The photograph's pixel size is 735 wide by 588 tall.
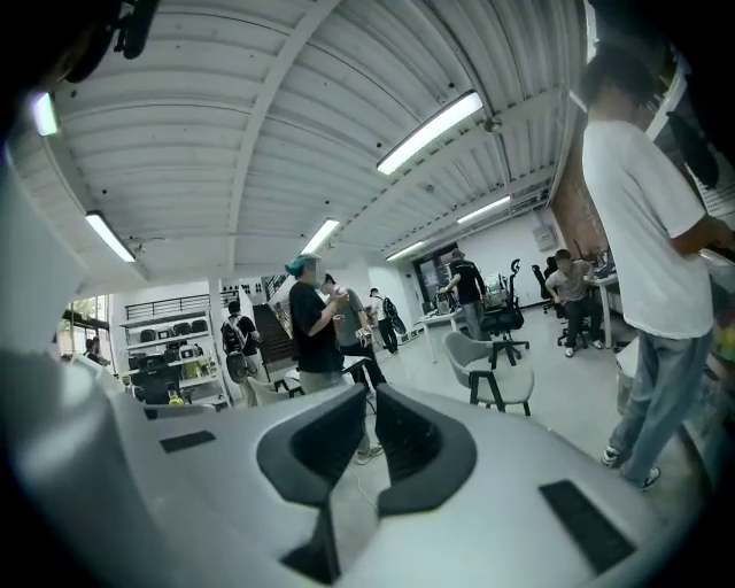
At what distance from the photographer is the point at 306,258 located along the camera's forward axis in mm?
1074

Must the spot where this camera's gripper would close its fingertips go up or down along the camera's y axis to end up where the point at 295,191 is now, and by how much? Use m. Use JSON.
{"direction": "up", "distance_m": 1.561}

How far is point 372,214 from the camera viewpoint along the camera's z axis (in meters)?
3.030

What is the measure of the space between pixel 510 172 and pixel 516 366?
364.6 centimetres

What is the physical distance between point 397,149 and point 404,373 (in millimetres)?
3020

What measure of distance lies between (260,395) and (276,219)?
261.8 cm

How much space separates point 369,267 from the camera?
485.3cm

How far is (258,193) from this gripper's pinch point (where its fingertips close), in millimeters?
2769

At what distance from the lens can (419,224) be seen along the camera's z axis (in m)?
4.186

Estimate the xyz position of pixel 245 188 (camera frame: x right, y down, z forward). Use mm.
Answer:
(-1619, -1405, 1728)

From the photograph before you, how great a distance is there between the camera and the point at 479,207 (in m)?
3.295

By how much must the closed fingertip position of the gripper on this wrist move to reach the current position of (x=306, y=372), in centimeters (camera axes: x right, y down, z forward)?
(-37.6, 38.8, 83.8)

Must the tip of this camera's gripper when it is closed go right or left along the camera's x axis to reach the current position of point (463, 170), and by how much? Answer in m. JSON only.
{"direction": "right", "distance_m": 1.573}

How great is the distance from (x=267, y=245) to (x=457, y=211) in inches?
171.47

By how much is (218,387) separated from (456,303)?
4.457m

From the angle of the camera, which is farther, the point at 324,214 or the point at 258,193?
the point at 324,214

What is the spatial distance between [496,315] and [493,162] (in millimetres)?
2578

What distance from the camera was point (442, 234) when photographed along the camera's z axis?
4450 millimetres

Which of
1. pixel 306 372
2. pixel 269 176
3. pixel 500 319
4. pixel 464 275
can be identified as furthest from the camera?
pixel 464 275

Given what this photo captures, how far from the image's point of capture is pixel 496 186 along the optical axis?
9.411ft

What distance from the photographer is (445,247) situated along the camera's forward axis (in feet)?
15.428

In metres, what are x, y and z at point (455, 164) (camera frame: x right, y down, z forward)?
(1.339, -2.122, 2.206)

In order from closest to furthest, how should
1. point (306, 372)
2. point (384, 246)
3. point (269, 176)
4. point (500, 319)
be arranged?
point (306, 372)
point (269, 176)
point (500, 319)
point (384, 246)

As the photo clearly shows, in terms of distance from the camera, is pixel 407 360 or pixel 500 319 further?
pixel 407 360

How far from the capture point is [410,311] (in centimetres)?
528.5

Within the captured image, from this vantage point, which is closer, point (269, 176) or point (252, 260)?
point (269, 176)

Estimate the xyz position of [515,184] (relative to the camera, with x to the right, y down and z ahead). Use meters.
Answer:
(2.993, -2.368, 2.604)
